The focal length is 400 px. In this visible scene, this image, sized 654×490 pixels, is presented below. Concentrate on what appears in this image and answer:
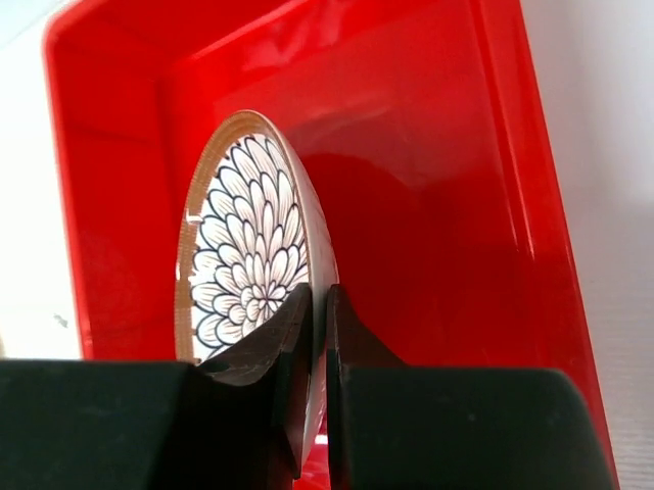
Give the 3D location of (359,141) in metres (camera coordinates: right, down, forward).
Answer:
(0.014, -0.062, 0.248)

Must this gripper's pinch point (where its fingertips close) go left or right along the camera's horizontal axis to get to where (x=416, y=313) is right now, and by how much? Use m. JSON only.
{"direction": "right", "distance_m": 0.053}

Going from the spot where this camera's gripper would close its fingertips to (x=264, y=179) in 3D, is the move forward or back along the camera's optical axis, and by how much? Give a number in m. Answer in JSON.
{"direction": "forward", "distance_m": 0.055}

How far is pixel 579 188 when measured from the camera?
7.80 inches

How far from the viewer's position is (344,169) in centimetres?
25.3

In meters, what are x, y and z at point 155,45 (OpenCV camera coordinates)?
(-0.133, -0.145, 0.292)

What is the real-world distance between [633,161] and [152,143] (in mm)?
320

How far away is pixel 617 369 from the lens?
0.192 meters

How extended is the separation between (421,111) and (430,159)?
2.9cm

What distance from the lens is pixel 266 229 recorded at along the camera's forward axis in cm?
20.7

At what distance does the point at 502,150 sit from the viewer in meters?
0.210

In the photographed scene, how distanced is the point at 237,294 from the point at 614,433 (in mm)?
202

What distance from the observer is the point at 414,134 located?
23.3 centimetres

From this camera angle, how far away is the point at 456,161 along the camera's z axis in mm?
222

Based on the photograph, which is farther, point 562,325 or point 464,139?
point 464,139

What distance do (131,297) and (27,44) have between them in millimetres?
342

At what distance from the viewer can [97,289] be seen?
26.9 centimetres

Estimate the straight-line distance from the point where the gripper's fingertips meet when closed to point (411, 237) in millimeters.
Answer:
101

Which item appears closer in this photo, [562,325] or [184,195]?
[562,325]

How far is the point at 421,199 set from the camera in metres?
0.231

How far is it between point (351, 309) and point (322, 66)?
19.7cm

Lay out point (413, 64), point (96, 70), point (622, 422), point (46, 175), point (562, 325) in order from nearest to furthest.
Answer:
point (562, 325)
point (622, 422)
point (413, 64)
point (96, 70)
point (46, 175)

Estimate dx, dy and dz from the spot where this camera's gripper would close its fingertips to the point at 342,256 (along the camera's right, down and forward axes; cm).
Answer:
(1.0, -1.0, 10.6)

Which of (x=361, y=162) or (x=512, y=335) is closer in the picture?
(x=512, y=335)

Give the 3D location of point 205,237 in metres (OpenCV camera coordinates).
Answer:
(-0.077, -0.003, 0.236)

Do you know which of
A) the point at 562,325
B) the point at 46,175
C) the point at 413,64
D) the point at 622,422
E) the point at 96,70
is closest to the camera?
the point at 562,325

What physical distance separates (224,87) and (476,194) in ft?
0.655
